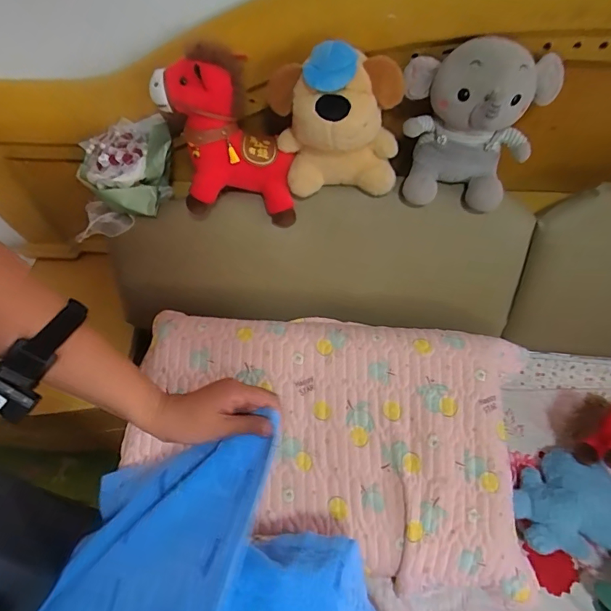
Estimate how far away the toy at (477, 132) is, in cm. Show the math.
Endpoints: (483, 36), (483, 212)
Real span ≈ 25.4 cm
Span in pixels = 212 − 36 = 176 px
Focal length ≈ 440 px
Depth = focal length × real span / span in pixels = 440 × 25.4 / 176 = 63.5 cm
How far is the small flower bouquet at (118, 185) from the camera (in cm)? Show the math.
Endpoints: (123, 118), (123, 233)
Real span ≈ 19.7 cm
Span in pixels = 233 − 118 = 115 px
Depth = focal length × real span / span in pixels = 440 × 19.7 / 115 = 75.4 cm
